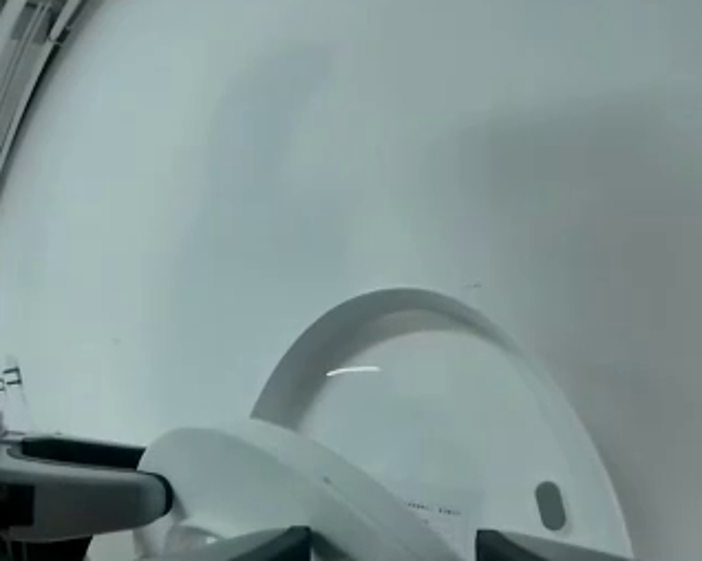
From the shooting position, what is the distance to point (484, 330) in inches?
10.27

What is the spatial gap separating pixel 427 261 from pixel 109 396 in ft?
2.749

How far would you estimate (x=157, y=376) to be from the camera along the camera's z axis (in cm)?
59.1

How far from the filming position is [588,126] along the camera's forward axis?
0.903 ft

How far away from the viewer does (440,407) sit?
0.876ft

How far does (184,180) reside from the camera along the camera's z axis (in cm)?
58.7

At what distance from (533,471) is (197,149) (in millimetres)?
669

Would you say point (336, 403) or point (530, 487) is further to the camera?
point (336, 403)

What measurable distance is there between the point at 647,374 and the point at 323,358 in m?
0.307

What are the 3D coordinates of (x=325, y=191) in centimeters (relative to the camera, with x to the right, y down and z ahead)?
(-3.2, -11.0, 41.9)

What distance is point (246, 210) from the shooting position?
490 millimetres

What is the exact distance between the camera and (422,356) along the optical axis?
29.2 cm

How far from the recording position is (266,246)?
1.518 feet

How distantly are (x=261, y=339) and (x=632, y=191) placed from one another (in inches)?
18.07

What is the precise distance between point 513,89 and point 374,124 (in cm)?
15.8

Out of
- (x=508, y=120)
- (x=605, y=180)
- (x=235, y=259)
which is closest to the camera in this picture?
(x=605, y=180)

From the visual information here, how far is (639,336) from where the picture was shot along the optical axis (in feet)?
0.733

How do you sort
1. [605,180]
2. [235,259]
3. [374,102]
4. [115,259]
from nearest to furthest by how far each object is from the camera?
1. [605,180]
2. [374,102]
3. [235,259]
4. [115,259]

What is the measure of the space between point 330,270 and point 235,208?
0.674ft

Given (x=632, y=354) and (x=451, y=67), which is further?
(x=451, y=67)

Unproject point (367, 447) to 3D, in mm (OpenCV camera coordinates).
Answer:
(14, 159, 292)

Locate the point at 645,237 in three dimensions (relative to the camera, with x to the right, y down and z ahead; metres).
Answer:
(0.256, -0.053, 0.237)

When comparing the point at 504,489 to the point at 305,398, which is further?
the point at 305,398
